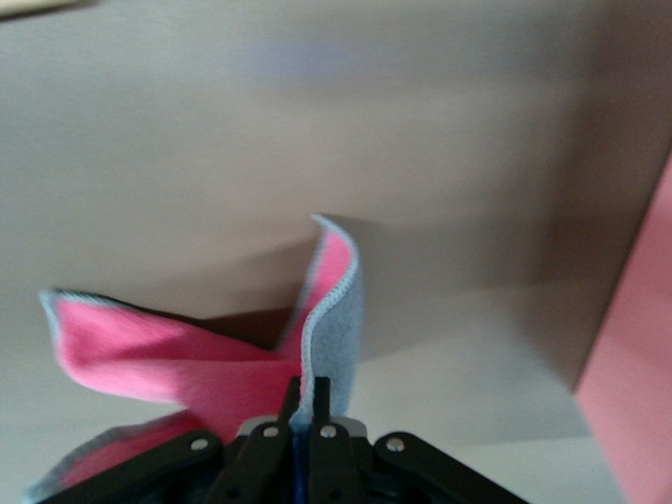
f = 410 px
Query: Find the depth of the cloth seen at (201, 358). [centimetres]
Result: 23.1
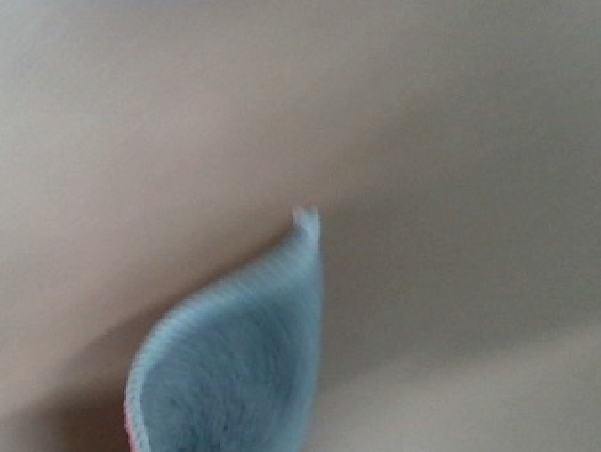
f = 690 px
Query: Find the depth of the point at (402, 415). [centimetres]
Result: 21.2
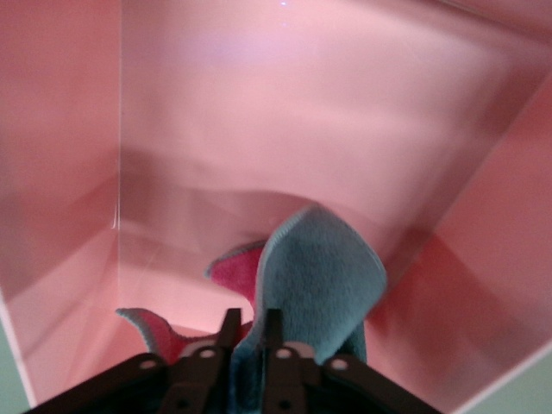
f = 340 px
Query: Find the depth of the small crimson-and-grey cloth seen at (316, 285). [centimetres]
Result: 18.8
